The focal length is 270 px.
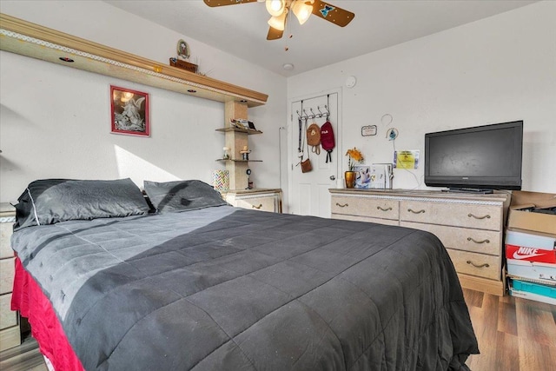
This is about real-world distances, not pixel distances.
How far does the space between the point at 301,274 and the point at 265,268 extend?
0.47 feet

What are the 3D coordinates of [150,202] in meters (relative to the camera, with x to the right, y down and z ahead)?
(-1.17, 0.15, 2.50)

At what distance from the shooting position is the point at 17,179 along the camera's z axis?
2.12m

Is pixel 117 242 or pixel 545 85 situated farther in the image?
pixel 545 85

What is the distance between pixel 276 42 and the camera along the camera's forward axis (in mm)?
3328

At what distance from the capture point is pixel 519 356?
1591 millimetres

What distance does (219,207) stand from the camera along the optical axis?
2613 millimetres

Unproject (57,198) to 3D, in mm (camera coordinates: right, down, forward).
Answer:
(-1532, 91, 1884)

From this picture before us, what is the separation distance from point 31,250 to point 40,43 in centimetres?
153

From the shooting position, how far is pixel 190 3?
2.56 m

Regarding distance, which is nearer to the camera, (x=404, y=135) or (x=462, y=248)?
(x=462, y=248)

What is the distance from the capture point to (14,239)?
1.67 m

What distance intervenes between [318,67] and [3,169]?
3.82 meters

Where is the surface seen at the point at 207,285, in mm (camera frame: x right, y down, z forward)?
(-218, 308, 834)

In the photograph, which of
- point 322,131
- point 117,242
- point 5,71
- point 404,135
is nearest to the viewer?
point 117,242

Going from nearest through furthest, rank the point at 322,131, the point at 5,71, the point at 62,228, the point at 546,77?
the point at 62,228
the point at 5,71
the point at 546,77
the point at 322,131

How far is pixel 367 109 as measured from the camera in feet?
12.3

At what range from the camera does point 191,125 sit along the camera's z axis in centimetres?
328

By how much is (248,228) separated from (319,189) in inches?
107

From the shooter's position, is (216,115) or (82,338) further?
(216,115)

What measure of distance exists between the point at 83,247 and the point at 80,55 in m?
1.70

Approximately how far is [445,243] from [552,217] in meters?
0.82

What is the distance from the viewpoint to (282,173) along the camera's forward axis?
4566 millimetres
